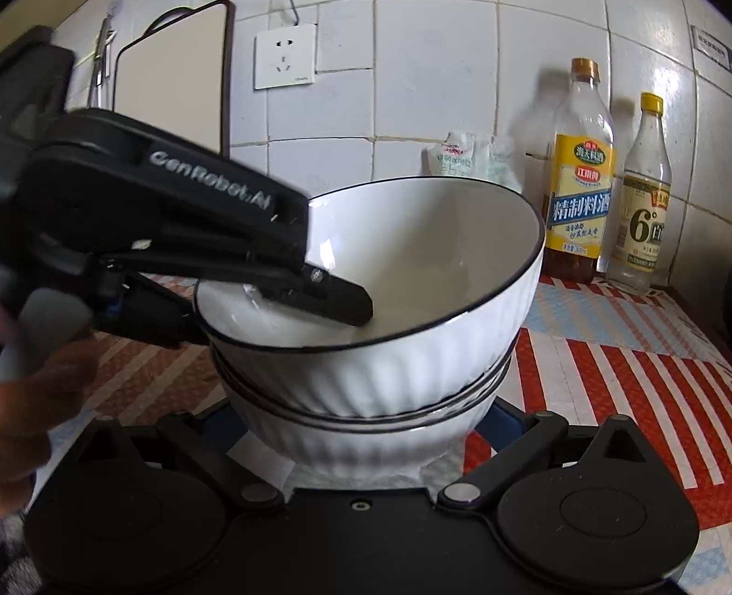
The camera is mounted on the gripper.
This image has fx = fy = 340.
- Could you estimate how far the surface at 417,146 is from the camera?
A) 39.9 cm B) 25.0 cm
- A
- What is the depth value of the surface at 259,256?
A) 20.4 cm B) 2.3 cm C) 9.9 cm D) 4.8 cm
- C
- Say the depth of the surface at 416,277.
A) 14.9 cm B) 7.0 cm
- A
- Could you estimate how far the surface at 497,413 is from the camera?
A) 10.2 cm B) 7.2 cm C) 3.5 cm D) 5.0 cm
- A
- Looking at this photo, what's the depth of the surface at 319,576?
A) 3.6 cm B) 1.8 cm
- A
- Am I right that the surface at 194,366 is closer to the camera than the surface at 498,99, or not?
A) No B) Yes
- B
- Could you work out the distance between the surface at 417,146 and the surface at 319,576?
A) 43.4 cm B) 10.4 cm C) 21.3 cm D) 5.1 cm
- A
